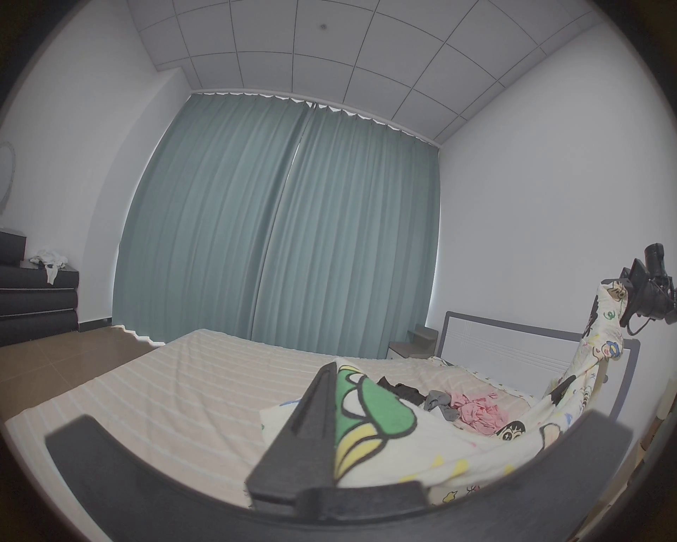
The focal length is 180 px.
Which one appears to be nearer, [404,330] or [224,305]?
[224,305]

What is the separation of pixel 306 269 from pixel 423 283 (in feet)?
3.931

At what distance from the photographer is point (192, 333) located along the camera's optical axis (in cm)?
96.2

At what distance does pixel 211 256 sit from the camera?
4.536ft

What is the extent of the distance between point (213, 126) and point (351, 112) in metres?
1.586

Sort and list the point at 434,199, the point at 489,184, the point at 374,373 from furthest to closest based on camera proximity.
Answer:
the point at 434,199, the point at 489,184, the point at 374,373

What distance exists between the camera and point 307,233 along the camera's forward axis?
1562 mm

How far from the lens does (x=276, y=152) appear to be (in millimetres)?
1532

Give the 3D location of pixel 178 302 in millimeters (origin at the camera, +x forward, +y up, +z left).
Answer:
(1301, -287, 1420)

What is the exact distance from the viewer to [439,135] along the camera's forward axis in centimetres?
176.3

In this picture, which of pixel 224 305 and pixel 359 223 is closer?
pixel 224 305

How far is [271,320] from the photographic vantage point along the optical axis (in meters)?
1.454

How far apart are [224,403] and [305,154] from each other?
1.966 meters

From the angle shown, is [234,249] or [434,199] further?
[434,199]

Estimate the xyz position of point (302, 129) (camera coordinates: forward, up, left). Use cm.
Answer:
(159.9, 148.1, 37.4)

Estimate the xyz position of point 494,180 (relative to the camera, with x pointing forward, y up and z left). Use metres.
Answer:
(1.144, 0.764, -1.326)

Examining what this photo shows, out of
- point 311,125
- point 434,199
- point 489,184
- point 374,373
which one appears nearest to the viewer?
point 374,373

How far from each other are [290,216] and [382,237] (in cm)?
87.5

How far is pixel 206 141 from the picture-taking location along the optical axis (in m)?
1.397

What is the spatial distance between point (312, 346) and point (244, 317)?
63.3 cm

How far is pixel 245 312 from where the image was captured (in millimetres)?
1410

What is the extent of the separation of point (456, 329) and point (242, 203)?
84.37 inches

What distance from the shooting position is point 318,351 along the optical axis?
59.90 inches
